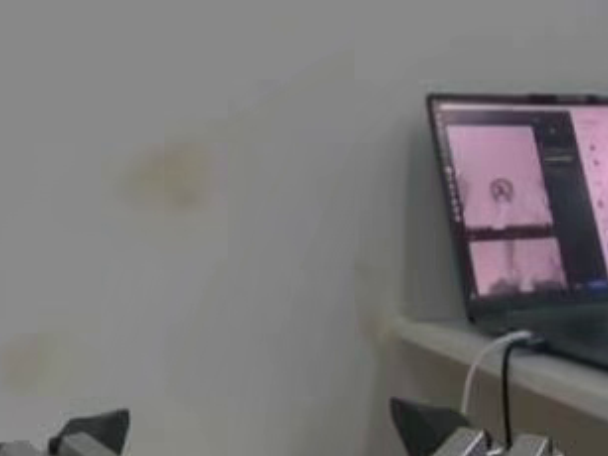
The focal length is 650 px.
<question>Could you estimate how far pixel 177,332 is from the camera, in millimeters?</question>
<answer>It's about 660 mm away.</answer>
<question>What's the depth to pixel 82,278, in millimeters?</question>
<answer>It's 626 mm away.</answer>
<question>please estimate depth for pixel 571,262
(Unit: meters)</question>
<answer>0.712 m, roughly.</answer>
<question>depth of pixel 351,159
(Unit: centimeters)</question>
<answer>The camera is 72.4 cm from pixel 351,159.</answer>
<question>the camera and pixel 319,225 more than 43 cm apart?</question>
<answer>Yes</answer>
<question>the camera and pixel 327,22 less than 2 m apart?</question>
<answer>Yes</answer>
